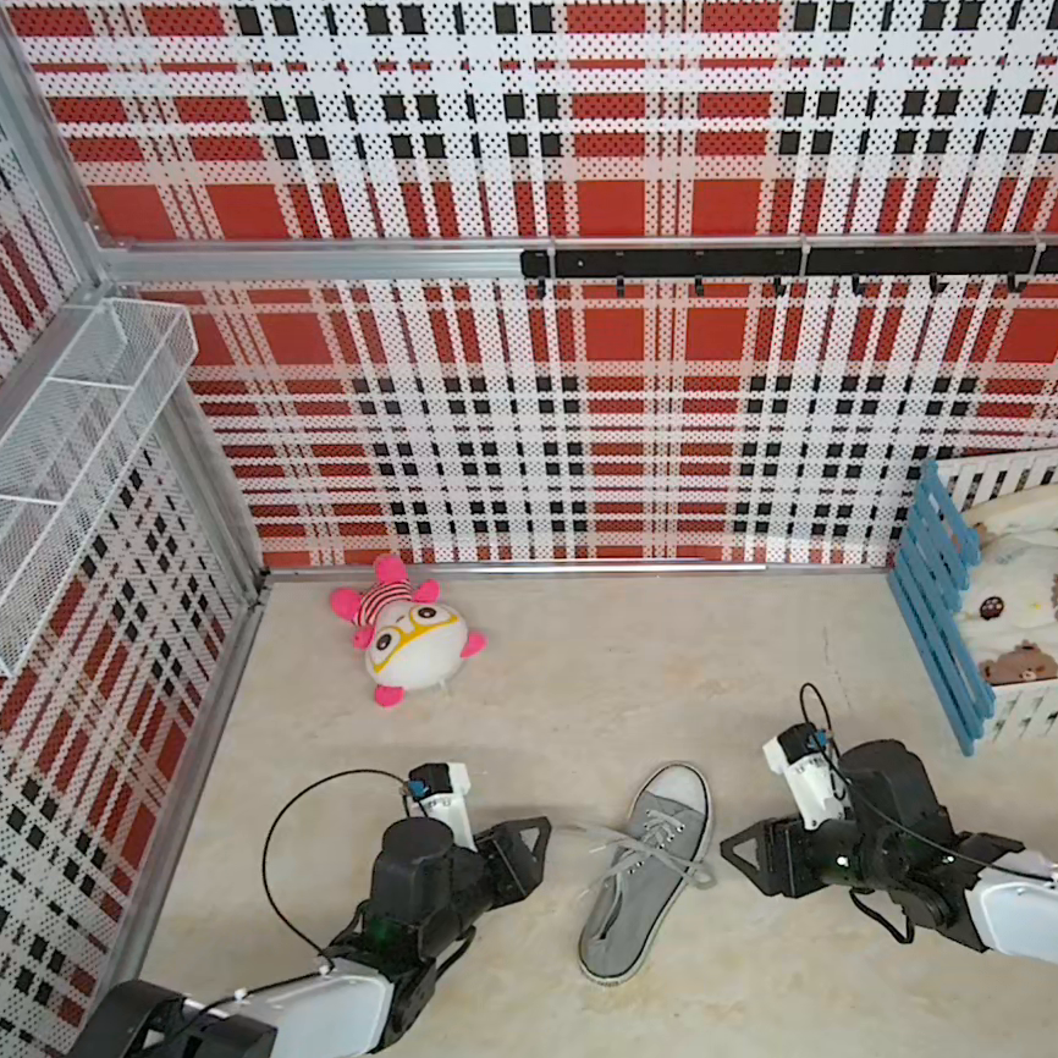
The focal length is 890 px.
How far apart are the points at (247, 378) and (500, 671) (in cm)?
45.8
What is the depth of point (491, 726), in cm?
108.4
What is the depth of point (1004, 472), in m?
1.08
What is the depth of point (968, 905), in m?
0.64
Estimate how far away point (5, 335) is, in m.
0.80
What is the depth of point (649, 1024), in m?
0.86
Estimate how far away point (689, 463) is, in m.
1.17
